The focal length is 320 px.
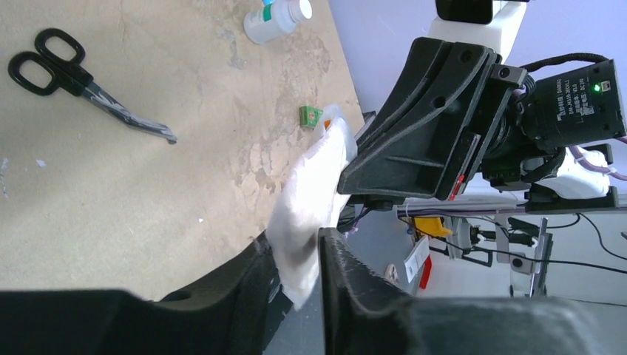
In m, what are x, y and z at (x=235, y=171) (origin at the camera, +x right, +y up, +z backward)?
(-0.114, 0.012, -0.438)

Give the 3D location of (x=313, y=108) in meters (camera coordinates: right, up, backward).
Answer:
(-0.009, 0.132, -0.581)

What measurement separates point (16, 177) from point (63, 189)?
3.1 centimetres

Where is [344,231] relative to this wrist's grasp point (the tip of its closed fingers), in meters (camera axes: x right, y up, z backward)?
(0.062, -0.081, -0.513)

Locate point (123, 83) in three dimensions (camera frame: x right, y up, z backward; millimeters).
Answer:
(-198, 98, -320)

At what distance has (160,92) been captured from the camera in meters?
0.353

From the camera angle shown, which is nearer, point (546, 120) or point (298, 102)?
point (546, 120)

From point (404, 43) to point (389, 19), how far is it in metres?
0.061

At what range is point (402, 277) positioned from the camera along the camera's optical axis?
918mm

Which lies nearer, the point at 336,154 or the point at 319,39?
the point at 336,154

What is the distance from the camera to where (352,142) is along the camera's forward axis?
179mm

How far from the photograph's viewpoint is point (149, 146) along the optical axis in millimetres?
339

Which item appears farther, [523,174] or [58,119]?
[523,174]

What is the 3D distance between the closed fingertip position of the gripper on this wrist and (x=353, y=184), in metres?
0.051

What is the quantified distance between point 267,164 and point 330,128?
13.37 inches

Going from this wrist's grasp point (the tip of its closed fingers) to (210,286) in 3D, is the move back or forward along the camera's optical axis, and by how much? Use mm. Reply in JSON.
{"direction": "back", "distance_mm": 66}

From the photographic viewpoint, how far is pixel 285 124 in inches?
21.18

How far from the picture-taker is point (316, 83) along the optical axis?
0.629 m

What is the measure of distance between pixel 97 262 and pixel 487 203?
81.0 cm

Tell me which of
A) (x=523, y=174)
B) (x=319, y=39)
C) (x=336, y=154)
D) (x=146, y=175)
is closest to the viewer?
(x=336, y=154)

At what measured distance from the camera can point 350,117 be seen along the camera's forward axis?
2.454 feet

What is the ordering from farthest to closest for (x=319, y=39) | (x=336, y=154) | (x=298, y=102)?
(x=319, y=39) > (x=298, y=102) > (x=336, y=154)

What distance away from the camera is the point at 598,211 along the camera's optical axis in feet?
1.551

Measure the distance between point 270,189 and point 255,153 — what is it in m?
0.062

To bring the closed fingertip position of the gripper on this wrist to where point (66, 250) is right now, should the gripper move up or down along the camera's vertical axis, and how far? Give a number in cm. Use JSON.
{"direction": "down", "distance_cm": 3.5}

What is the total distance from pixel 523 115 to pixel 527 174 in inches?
3.23

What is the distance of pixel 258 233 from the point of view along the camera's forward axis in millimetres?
467
